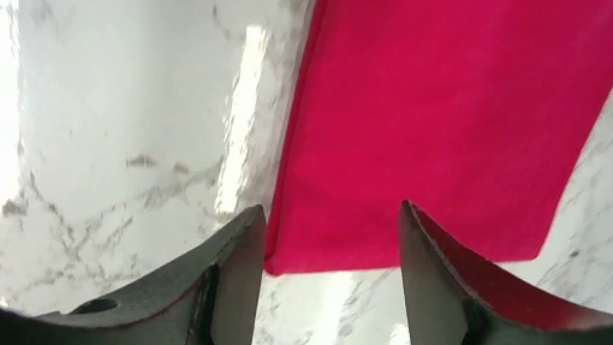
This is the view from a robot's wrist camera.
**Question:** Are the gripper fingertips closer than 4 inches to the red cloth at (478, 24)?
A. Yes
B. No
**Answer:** B

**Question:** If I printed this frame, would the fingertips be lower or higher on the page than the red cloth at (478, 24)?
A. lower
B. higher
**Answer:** A

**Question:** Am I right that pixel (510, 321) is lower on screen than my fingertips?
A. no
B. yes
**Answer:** B

